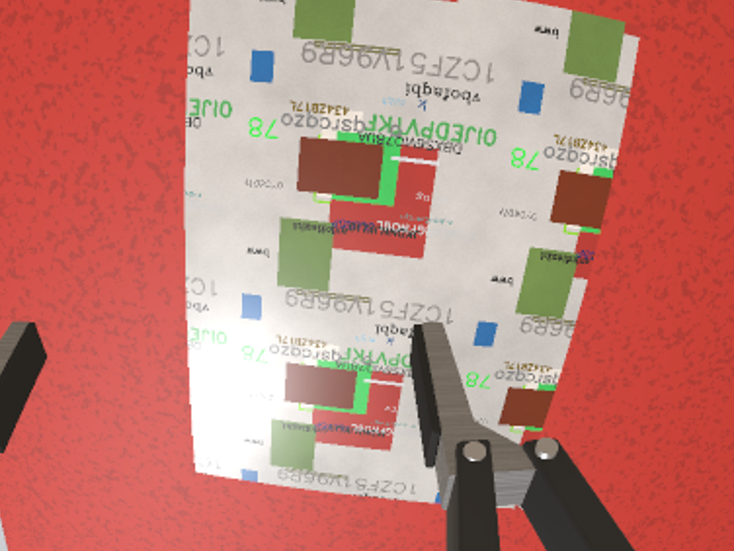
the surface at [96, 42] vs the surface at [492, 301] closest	The surface at [96, 42]
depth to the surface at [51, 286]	0.318 metres
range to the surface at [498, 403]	0.335 metres
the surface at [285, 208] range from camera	0.294 metres
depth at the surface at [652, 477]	0.357 metres
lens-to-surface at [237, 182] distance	0.289 metres
